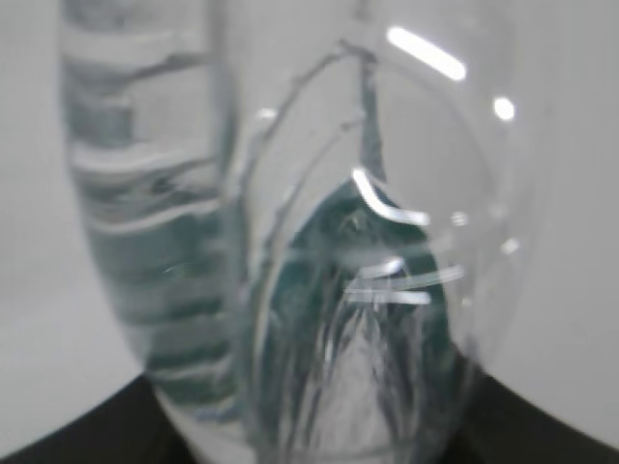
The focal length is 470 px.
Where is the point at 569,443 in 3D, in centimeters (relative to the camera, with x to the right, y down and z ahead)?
(3.3, 2.9, 6.2)

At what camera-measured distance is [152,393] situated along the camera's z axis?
0.077 metres

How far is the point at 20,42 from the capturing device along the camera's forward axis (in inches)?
8.86

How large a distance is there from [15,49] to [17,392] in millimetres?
171

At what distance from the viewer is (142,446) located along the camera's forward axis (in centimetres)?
6.2

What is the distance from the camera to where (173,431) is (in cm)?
6.6

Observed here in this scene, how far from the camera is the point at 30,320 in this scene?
248 millimetres

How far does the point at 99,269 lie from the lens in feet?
0.948

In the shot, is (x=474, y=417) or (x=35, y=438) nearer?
(x=474, y=417)

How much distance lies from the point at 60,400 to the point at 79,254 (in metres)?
0.084

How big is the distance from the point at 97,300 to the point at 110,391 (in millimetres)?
68

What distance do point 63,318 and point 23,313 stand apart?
2.8 cm

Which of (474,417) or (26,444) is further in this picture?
(26,444)

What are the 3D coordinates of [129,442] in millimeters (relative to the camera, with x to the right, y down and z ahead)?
(-24, 30, 63)

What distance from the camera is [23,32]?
22.6cm

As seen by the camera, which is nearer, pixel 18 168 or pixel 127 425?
pixel 127 425

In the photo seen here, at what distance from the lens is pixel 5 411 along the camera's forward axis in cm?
23.9
